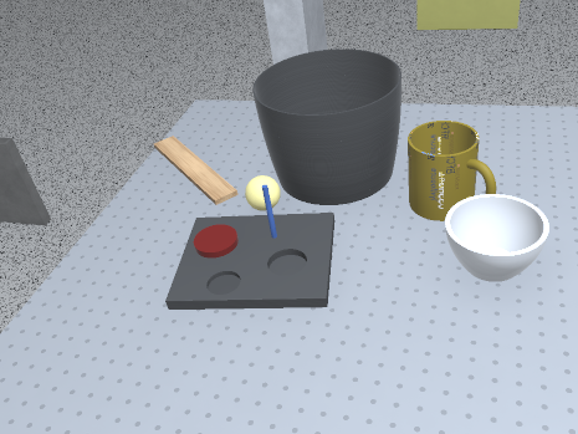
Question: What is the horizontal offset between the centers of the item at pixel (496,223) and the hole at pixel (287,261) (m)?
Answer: About 0.198 m.

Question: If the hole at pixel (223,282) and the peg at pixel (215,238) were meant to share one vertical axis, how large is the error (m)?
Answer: About 0.062 m.

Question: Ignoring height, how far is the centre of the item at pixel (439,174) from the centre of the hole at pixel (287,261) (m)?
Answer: About 0.191 m.

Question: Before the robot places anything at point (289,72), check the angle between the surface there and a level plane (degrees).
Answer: About 88°.

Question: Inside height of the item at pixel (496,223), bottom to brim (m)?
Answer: About 0.048 m.

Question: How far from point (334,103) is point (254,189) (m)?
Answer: About 0.178 m.

